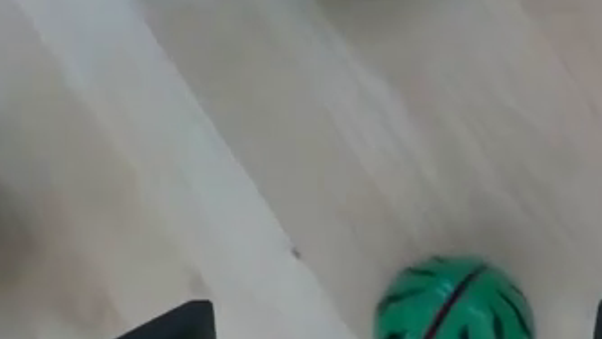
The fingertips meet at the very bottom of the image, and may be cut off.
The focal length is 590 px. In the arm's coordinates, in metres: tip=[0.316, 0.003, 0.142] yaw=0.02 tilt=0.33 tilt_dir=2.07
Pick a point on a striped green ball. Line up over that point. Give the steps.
Striped green ball: at (456, 334)
Going straight down, the gripper lands at: (432, 267)
Error right in the picture: about 0.009 m
Error up in the picture: about -0.021 m
Picture right, in the arm's axes = (cos(yaw), sin(yaw)) = (cos(0.02), sin(0.02)) = (1.000, 0.020)
Picture up, in the arm's axes = (-sin(yaw), cos(yaw)) = (-0.020, 1.000)
Move = error right * picture right + error up * picture up = 0.009 * (1.000, 0.020) + (-0.021) * (-0.020, 1.000) = (0.009, -0.021) m
Target = tip + move = (0.316, 0.003) + (0.009, -0.021) = (0.325, -0.018) m
Distance to move = sqrt(0.009^2 + (-0.021)^2) = 0.023 m
Already lined up (within 0.02 m)? 0.023 >= 0.02, so no
